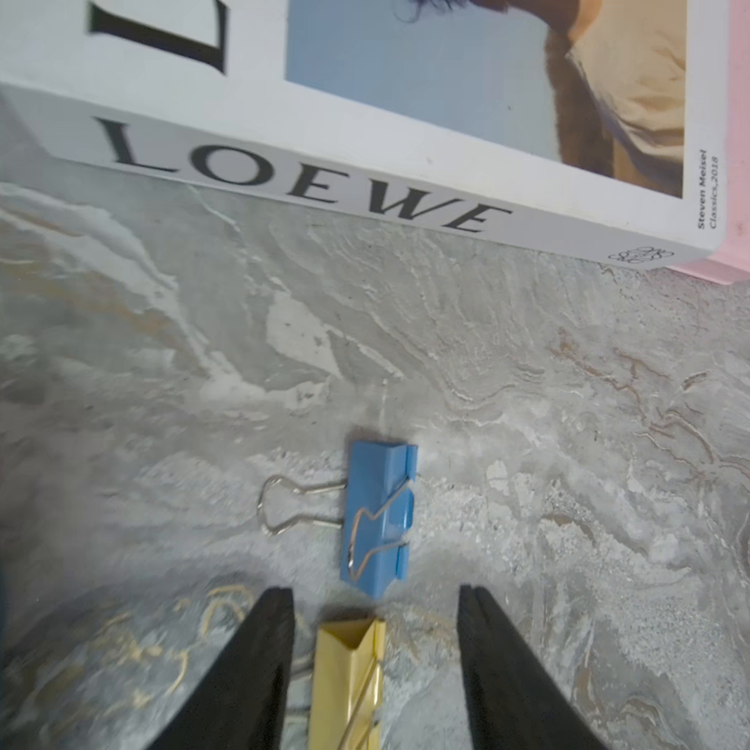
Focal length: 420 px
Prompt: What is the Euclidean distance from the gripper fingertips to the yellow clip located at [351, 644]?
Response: about 75 millimetres

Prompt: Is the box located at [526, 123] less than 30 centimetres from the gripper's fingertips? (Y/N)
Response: Y

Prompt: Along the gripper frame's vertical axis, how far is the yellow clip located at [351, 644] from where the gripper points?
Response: down by 66 millimetres

